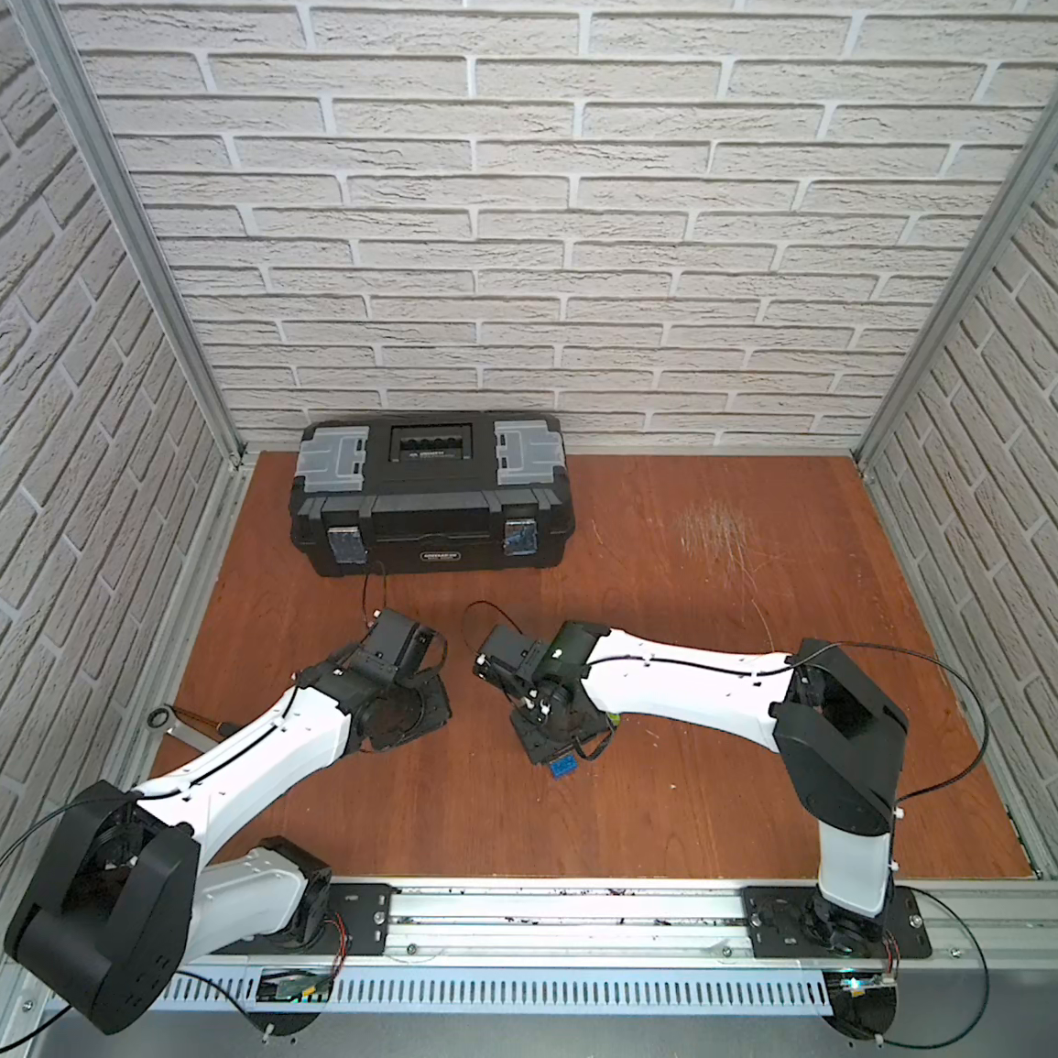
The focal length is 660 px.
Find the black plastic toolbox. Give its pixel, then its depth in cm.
(403, 495), 93.4 cm
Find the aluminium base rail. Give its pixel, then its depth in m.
(433, 923), 0.768 m
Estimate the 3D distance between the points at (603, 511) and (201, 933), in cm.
81.9
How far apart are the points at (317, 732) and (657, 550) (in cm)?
67.6
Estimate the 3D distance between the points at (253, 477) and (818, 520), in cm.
99.3
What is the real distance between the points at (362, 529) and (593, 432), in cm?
50.2
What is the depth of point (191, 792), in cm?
46.4
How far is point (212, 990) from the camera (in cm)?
71.4
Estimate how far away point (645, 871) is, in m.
0.80
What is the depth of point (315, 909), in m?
0.66
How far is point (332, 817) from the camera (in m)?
0.83
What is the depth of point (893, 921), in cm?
75.1
